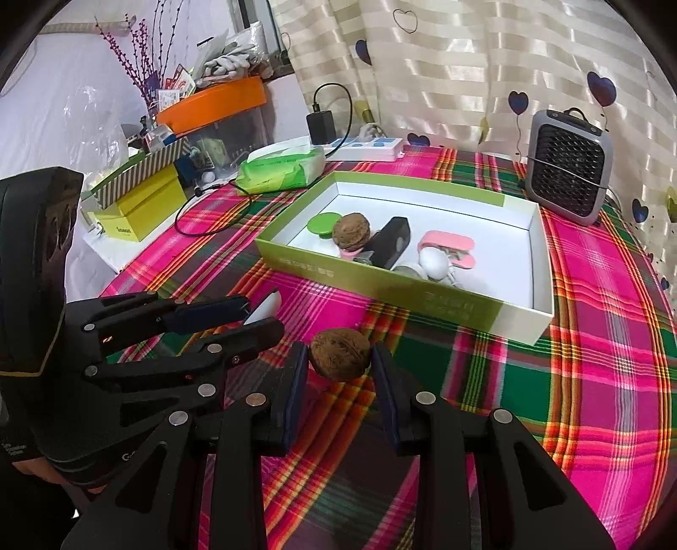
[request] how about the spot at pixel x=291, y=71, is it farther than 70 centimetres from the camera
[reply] No
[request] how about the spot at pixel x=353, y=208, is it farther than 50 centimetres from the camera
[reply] No
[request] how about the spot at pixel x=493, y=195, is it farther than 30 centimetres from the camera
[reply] No
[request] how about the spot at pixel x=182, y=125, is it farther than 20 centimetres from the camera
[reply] Yes
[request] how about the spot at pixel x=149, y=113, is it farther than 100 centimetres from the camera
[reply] No
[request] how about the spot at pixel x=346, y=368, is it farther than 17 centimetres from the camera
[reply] No
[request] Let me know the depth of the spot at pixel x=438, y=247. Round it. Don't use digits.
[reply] Twenty centimetres
